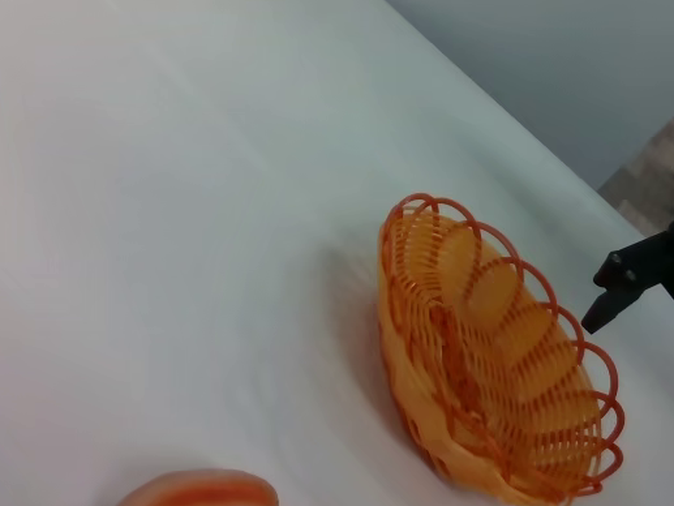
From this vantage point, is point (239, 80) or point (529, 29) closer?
point (239, 80)

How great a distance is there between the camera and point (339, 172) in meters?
0.495

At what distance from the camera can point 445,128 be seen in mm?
642

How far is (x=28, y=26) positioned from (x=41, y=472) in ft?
0.826

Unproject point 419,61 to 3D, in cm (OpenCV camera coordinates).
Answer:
(7.4, -17.3, 71.7)

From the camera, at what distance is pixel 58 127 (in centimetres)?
37.4

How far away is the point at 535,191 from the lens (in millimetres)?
658

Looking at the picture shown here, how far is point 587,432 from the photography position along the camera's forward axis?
0.366 meters

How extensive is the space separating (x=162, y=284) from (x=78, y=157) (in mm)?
76

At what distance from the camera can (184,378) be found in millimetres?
314

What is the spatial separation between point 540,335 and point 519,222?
20.4 cm

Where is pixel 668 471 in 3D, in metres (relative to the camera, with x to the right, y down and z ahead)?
(0.196, 0.129, 0.470)

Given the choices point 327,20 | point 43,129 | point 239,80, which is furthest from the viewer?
point 327,20

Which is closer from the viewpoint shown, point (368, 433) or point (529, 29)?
point (368, 433)

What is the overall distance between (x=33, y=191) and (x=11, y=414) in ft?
0.356

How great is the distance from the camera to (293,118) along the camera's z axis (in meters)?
0.509

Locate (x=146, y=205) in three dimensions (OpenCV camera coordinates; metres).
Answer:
(-0.088, -0.022, 0.371)

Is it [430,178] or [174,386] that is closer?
[174,386]

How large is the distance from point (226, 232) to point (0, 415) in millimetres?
151

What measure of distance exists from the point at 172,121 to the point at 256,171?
0.169 ft

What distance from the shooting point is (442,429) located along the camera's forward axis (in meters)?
0.330

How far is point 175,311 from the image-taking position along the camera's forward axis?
1.100ft

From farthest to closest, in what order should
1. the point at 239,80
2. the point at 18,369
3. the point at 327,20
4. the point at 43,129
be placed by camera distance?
the point at 327,20, the point at 239,80, the point at 43,129, the point at 18,369
